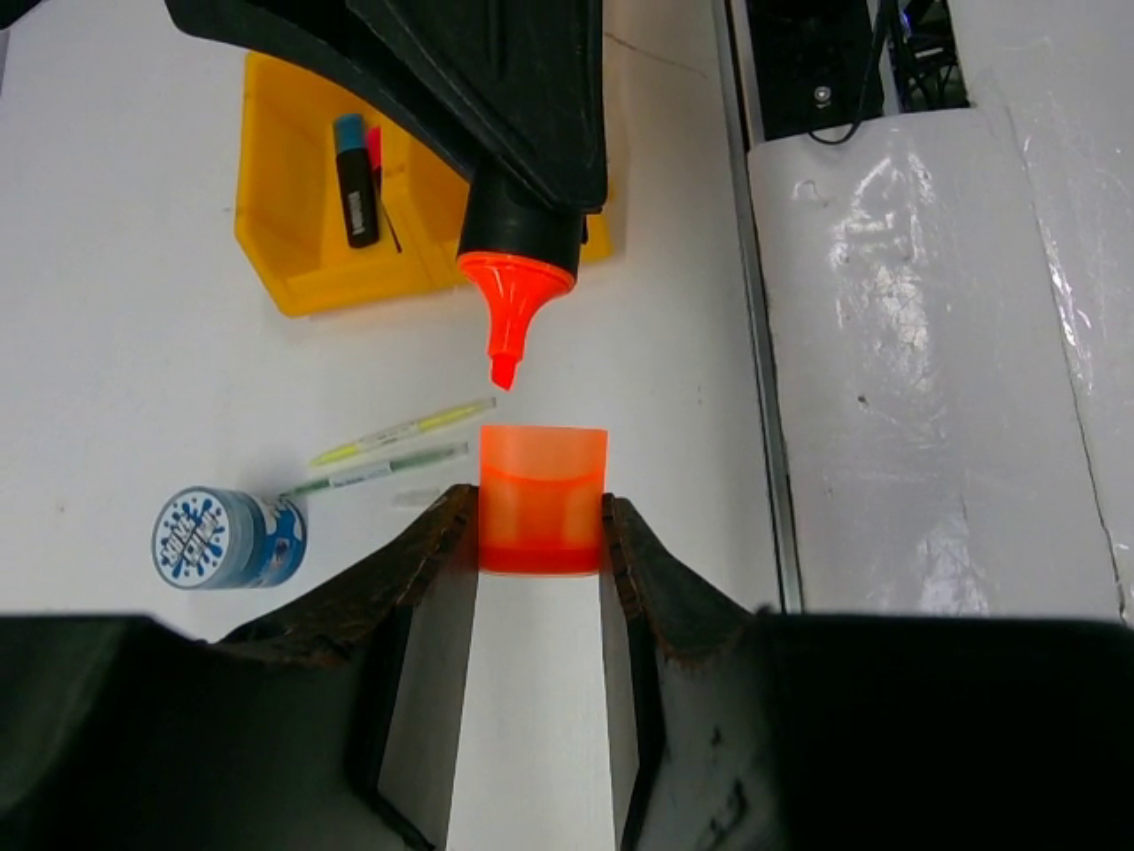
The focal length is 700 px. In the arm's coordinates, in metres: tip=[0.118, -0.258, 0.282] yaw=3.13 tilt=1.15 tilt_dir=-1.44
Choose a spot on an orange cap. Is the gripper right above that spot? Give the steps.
Orange cap: pixel (541, 474)
Where the gripper would land: (538, 509)
Error right in the image ≈ 0.005 m
Error up in the image ≈ 0.005 m
Image right, in the arm's axes = (cos(yaw), sin(yaw)) = (cos(3.13), sin(3.13)) = (-1.000, 0.012)
Image up, in the arm's axes = (-sin(yaw), cos(yaw)) = (-0.012, -1.000)
Move = error right × image right + error up × image up = 0.005 × (-1.000, 0.012) + 0.005 × (-0.012, -1.000) = (-0.005, -0.005) m
New position = tip + move = (0.118, -0.258) + (-0.005, -0.005) = (0.113, -0.263) m
Distance to move = √((-0.005)² + (-0.005)²) = 0.007 m
Lined up (within 0.02 m)? 0.007 < 0.02, so yes
